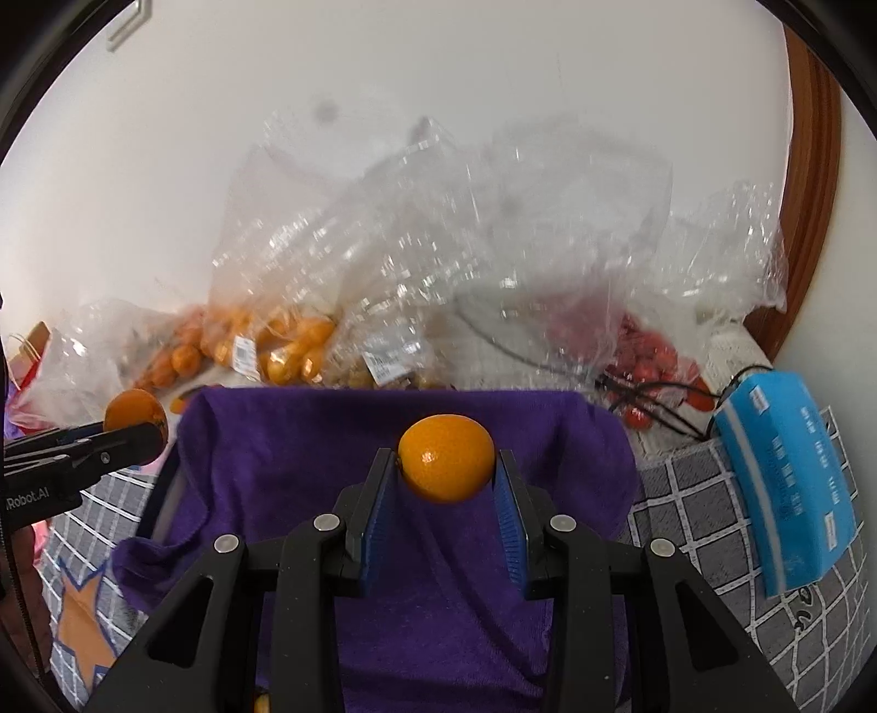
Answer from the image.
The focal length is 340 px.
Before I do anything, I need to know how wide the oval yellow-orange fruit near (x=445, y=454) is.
3.1 centimetres
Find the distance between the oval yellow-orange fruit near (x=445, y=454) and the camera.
10.6 centimetres
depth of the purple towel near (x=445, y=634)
14.7 centimetres
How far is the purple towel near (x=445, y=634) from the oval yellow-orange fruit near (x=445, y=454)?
12.5 centimetres
